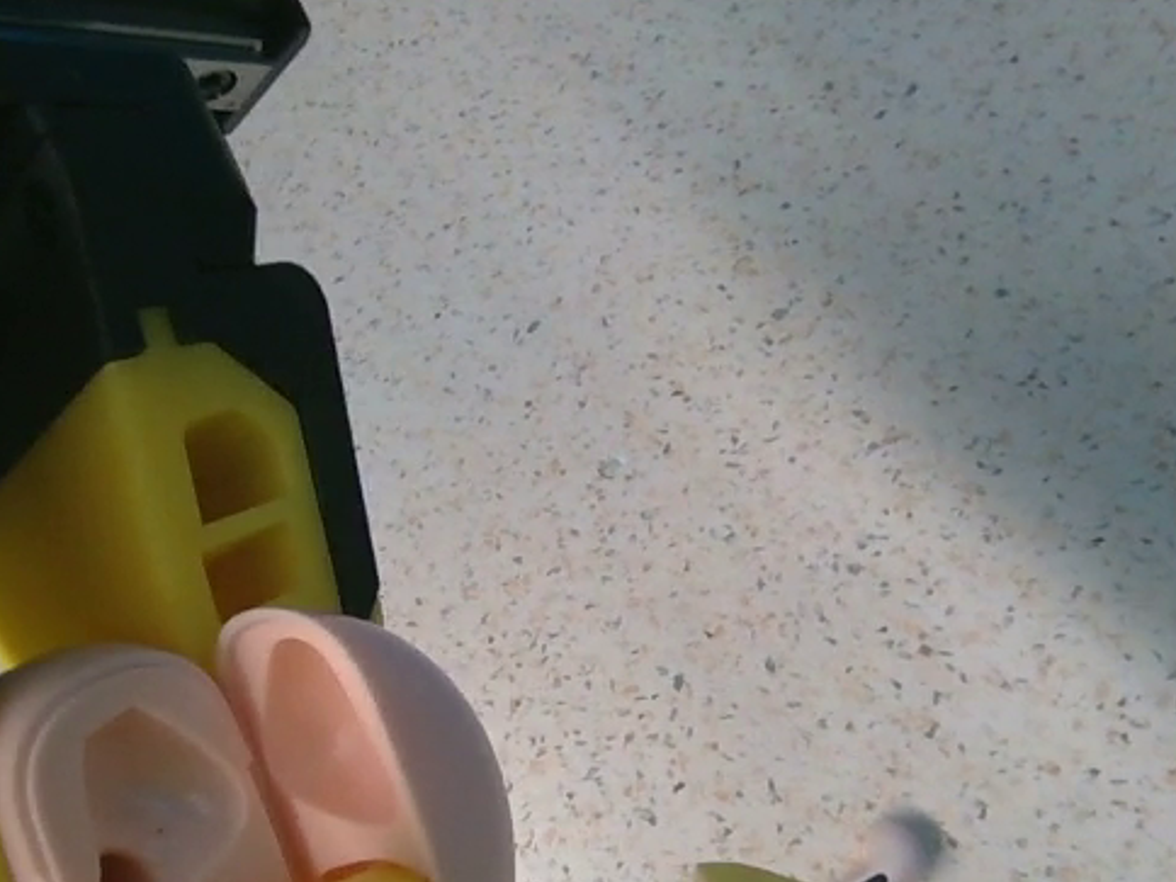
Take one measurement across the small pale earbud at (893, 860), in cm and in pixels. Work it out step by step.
Physical size ≈ 1.6 cm
Endpoints: (865, 844), (924, 878)
Apparent size = √((924 − 865)² + (878 − 844)²) = 68 px
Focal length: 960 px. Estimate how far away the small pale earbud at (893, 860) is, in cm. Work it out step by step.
Depth = focal length × physical size / apparent size = 960 × 1.6 / 68 = 22.6 cm
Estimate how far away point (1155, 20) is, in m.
0.274
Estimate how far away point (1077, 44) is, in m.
0.281
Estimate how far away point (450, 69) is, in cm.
38.8
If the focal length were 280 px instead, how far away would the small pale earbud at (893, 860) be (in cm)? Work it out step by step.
Depth = focal length × physical size / apparent size = 280 × 1.6 / 68 = 6.6 cm
